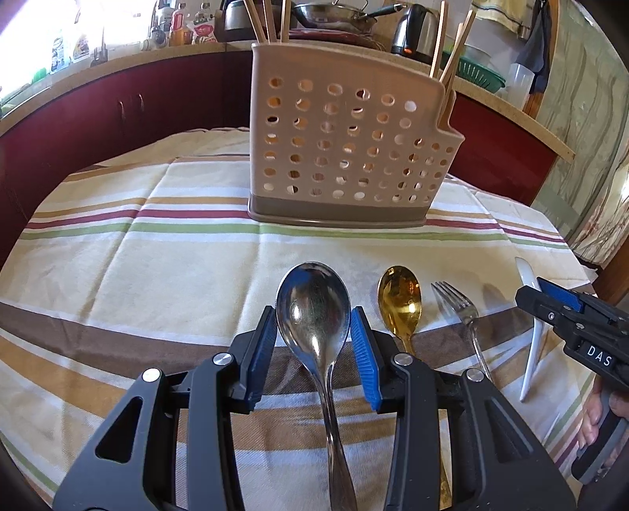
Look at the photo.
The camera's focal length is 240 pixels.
The estimated depth of the surface at <216, 164> from the camera is 26.9 centimeters.
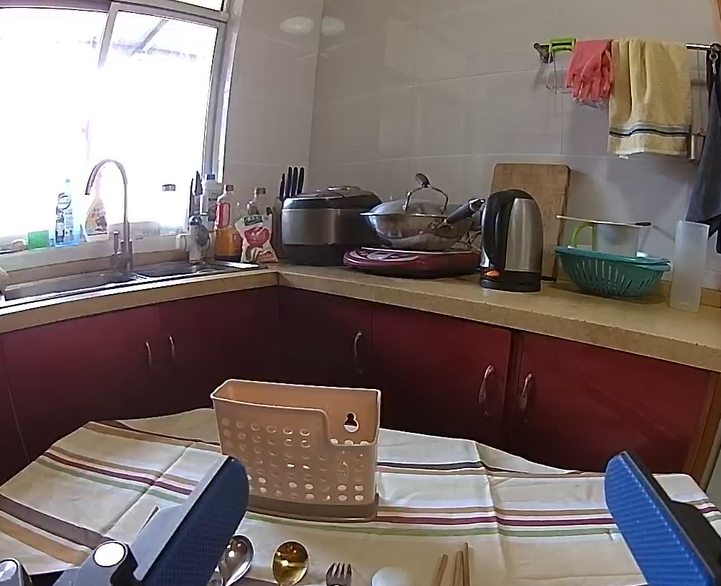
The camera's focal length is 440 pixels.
The estimated depth of the surface at <191, 518> from the camera is 8.4 centimeters.
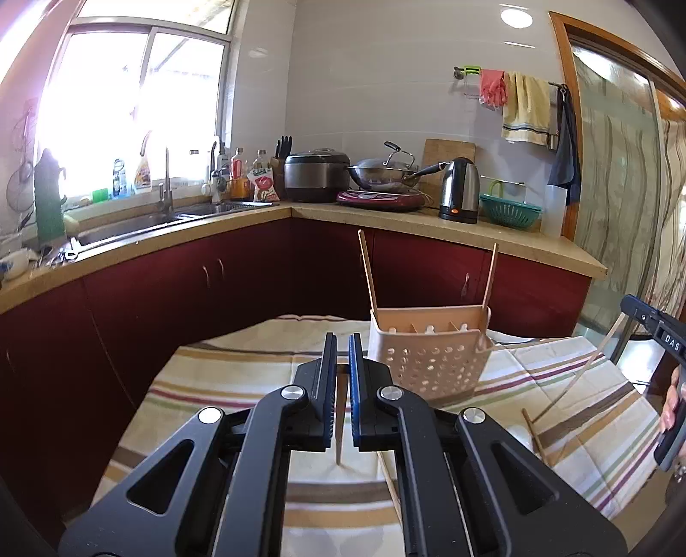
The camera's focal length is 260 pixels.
The estimated depth of the surface at <363, 462> from the camera is 26.8 centimeters.
